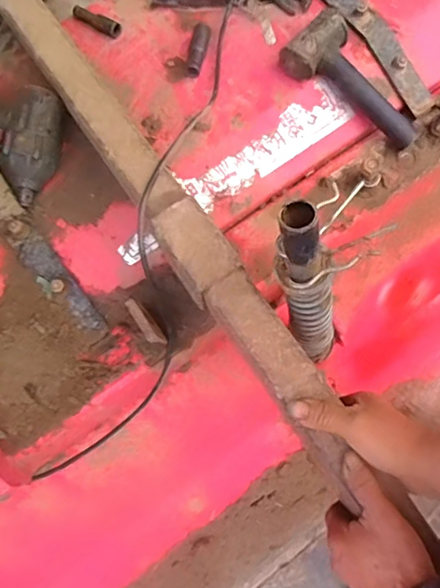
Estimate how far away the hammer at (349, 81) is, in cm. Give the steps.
Edges: (302, 30), (409, 146)
Real size across the line of sight ≈ 21.9 cm
Size in the image = sqrt((409 - 302)^2 + (146 - 30)^2) = 158 px
Focal length ≈ 490 px
Depth = focal length * real size / size in the image = 490 * 21.9 / 158 = 67.9 cm
